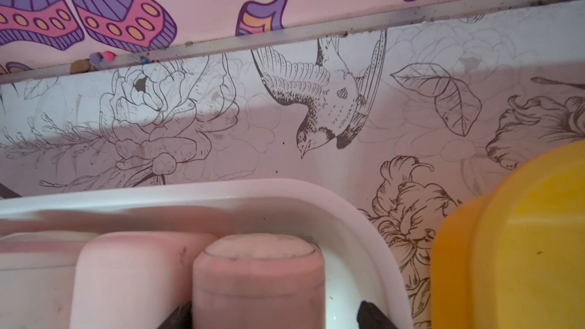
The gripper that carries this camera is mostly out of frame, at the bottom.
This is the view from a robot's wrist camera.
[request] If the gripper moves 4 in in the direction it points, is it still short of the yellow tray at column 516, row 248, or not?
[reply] no
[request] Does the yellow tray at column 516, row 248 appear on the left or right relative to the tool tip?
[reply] right
